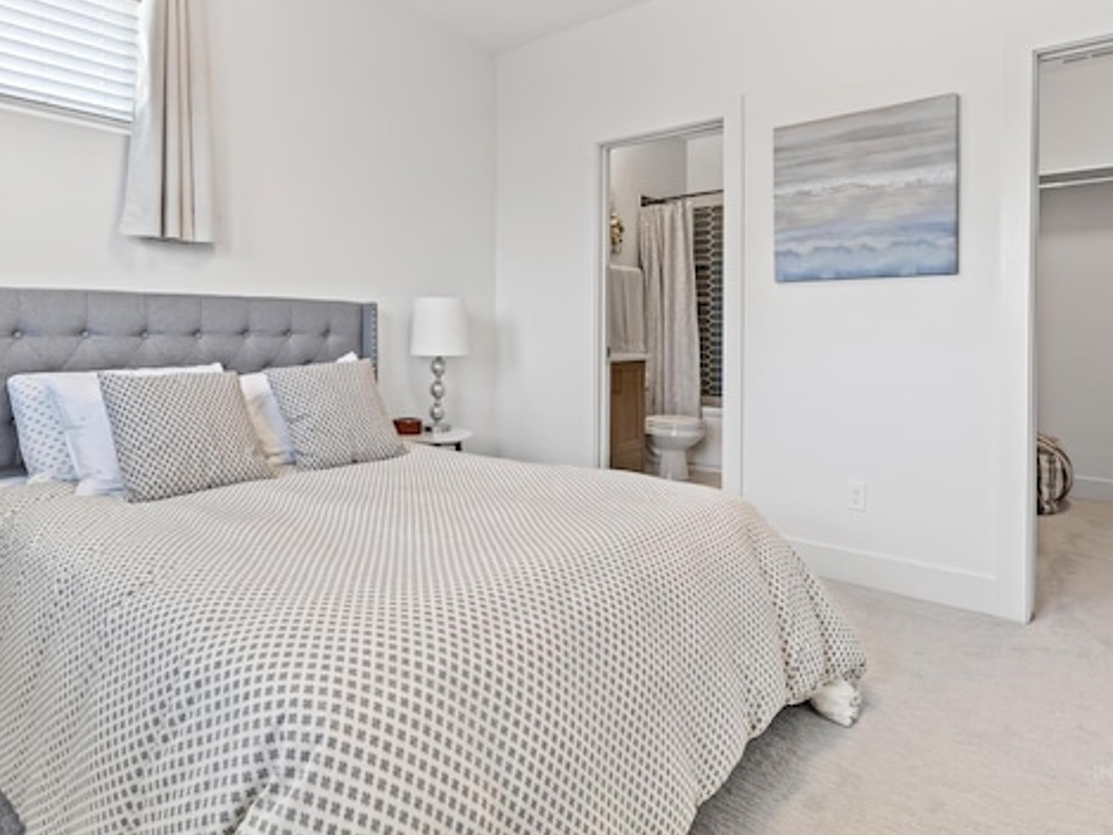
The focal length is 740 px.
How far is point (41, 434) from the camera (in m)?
2.260
